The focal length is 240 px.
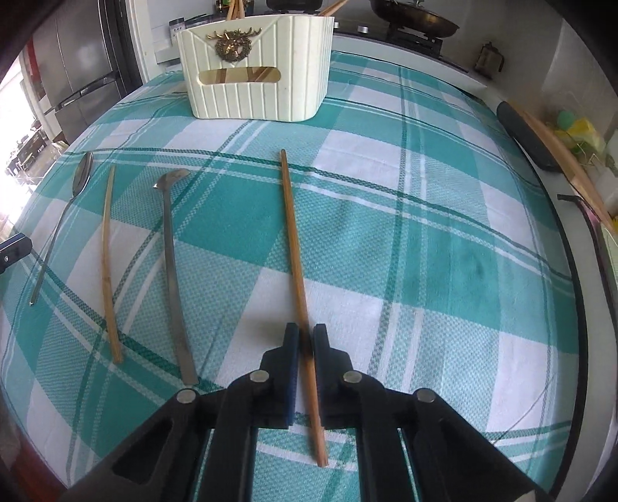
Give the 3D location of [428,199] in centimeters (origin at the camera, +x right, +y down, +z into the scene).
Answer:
(10.8, -5.9, 18.1)

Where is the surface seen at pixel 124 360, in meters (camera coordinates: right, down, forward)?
(-0.114, 0.059, 0.110)

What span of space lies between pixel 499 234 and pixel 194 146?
31.7 cm

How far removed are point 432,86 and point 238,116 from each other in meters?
0.454

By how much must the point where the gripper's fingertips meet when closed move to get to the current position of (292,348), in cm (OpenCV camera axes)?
(-0.6, -0.3, -3.5)

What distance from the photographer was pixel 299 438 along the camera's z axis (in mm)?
101

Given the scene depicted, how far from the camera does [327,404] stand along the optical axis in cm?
6.6

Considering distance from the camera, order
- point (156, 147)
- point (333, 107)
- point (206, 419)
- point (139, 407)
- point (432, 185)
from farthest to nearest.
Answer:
1. point (333, 107)
2. point (156, 147)
3. point (432, 185)
4. point (139, 407)
5. point (206, 419)

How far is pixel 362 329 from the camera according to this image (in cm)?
13.0

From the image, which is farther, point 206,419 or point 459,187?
point 459,187

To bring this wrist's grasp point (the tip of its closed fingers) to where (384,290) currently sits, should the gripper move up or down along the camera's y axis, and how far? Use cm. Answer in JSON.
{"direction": "up", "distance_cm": 2.2}

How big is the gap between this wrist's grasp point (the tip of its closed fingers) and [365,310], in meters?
0.037

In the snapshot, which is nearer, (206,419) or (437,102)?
(206,419)

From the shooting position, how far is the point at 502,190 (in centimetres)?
20.1

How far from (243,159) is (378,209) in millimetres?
125

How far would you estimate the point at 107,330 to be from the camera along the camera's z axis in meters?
0.116

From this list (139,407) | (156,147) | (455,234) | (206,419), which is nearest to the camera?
(206,419)

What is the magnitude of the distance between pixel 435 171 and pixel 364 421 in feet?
0.772

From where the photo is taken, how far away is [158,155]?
200 mm

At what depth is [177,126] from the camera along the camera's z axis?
0.228 m

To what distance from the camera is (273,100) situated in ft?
0.663

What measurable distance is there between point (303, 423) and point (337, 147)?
0.223 metres

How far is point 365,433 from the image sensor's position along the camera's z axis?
4.9cm

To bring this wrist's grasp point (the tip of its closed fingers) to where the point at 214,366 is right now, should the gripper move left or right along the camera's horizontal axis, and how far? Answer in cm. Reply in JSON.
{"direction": "left", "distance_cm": 5.0}

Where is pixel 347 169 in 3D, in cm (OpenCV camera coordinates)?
(3.7, -8.4, 19.1)

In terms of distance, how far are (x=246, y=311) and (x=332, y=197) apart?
10.5 centimetres

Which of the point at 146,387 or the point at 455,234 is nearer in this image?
the point at 146,387
